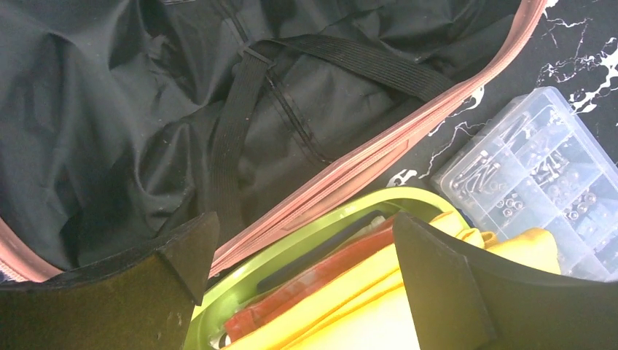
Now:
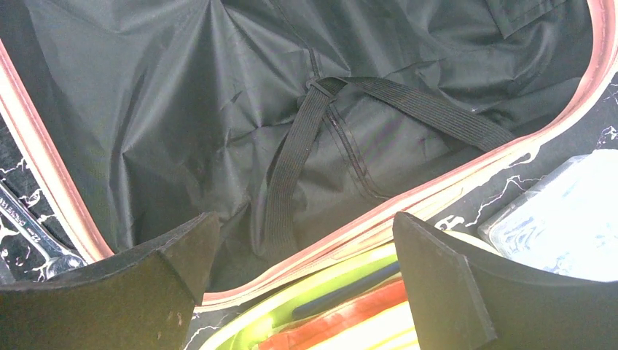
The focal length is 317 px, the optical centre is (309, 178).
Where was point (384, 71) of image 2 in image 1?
[320, 25]
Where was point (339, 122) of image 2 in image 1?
[278, 86]
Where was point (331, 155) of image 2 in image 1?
[272, 122]
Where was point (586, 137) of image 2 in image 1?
[526, 76]
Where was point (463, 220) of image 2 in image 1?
[415, 173]
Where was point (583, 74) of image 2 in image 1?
[516, 10]
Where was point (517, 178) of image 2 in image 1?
[464, 124]
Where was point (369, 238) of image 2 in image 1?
[317, 205]
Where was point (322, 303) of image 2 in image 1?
[284, 274]
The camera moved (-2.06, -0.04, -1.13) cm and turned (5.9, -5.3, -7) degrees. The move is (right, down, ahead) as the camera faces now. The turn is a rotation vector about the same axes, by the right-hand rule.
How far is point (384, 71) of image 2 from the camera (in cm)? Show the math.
Match in image 1: (320, 25)
Lens distortion: small
With the camera's turn undone = (320, 25) rotated by (-5.9, 5.3, 7) degrees = (364, 66)
Shift in x = 364 - 384 = -20 px
Pixels from centre = 364 - 309 = 55 px
Depth = (focal length × move right - pixels from centre × move ahead) / shift = (317 × (-2.06) - 55 × (-1.13)) / (-20) = (-653.02 - (-62.15)) / (-20) = -590.87 / (-20) = 29.5 cm
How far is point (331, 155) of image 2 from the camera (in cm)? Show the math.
Match in image 1: (272, 122)
Lens distortion: small
With the camera's turn undone = (272, 122) rotated by (-5.9, 5.3, 7) degrees = (307, 153)
Shift in x = 307 - 331 = -24 px
Pixels from centre = 307 - 309 = -2 px
Depth = (focal length × move right - pixels from centre × move ahead) / shift = (317 × (-2.06) - (-2) × (-1.13)) / (-24) = (-653.02 - 2.26) / (-24) = -655.28 / (-24) = 27.3 cm
